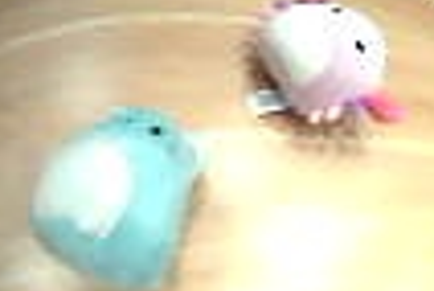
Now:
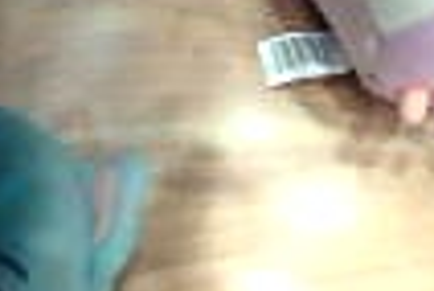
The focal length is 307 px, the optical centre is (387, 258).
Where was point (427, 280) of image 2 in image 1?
[338, 206]
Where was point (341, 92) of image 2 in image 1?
[286, 117]
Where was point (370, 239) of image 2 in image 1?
[304, 184]
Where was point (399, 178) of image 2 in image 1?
[321, 158]
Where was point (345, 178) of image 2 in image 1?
[291, 160]
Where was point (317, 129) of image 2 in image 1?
[275, 135]
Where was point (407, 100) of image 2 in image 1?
[310, 115]
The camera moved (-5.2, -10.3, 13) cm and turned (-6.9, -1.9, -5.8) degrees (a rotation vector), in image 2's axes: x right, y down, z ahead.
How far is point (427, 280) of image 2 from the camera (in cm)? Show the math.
Match in image 1: (338, 206)
Lens distortion: small
With the camera's turn undone = (338, 206) rotated by (6.9, 1.9, 5.8) degrees = (355, 163)
Shift in y = 163 - 280 = -117 px
Pixels from centre = 163 - 258 = -95 px
Depth = (focal length * move down - pixels from centre * move ahead) / shift = (307 * (-10.3) - (-95) * 13) / (-117) = (-3162.1 - (-1235)) / (-117) = -1927.1 / (-117) = 16.5 cm
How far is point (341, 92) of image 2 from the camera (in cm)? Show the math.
Match in image 1: (286, 117)
Lens distortion: too large to triangulate
Estimated depth ≈ 13.7 cm
